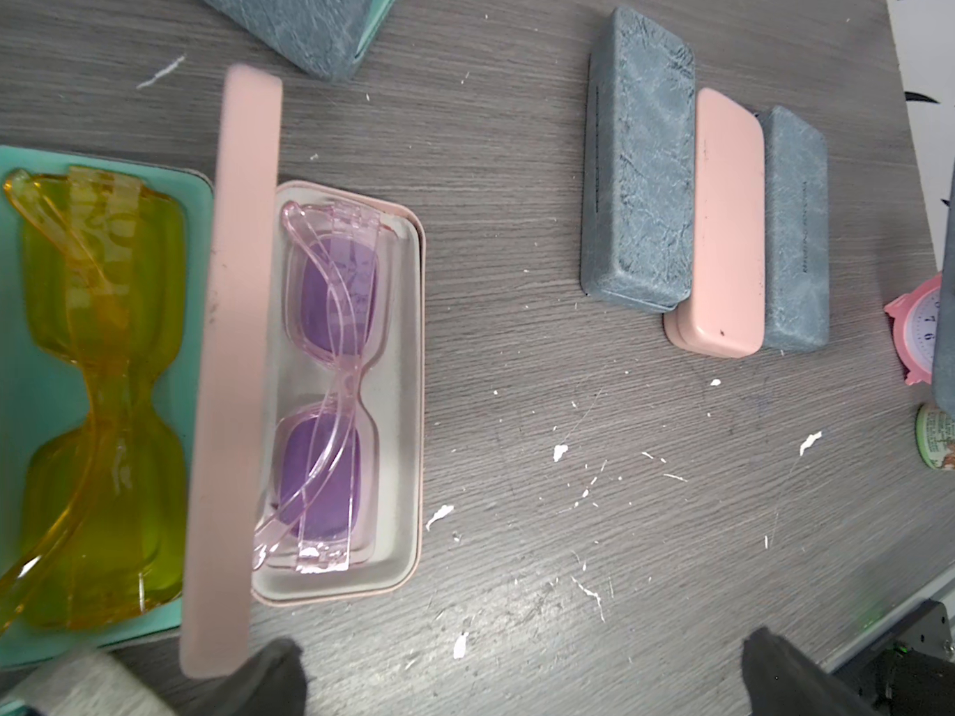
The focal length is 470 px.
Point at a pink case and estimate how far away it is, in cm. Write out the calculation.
Position in the image: (716, 322)
Opposite edges: (709, 355), (746, 109)
Size in the image = √((746 - 709)² + (355 - 109)²) = 249 px
True size ≈ 17.0 cm
Distance from the camera = focal length × true size / size in the image = 470 × 17.0 / 249 = 32.1 cm
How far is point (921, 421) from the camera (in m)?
0.448
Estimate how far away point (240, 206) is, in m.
0.128
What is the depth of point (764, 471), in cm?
34.4
